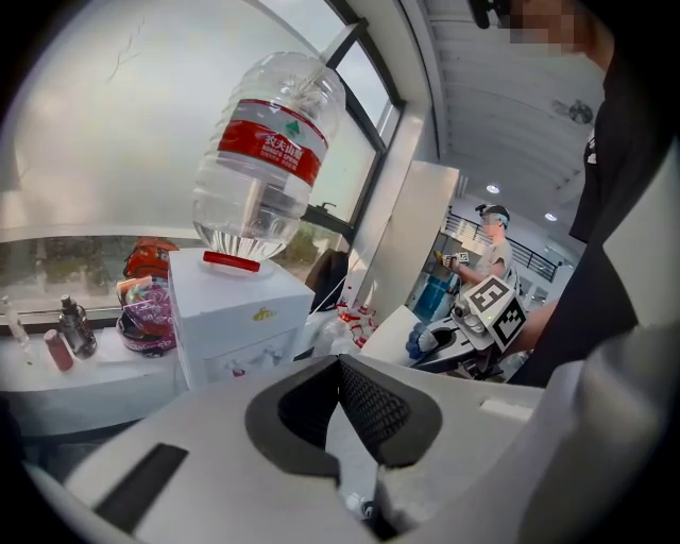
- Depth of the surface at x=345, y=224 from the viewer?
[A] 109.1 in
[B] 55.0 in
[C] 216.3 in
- B
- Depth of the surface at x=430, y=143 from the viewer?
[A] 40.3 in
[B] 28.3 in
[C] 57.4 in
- C
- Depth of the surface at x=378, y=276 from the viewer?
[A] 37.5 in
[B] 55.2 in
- B
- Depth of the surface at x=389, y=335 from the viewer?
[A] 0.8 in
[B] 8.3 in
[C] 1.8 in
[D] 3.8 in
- B
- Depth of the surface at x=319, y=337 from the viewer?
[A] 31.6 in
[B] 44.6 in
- B
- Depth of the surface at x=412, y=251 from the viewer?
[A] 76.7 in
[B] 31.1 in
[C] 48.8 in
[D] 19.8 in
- C
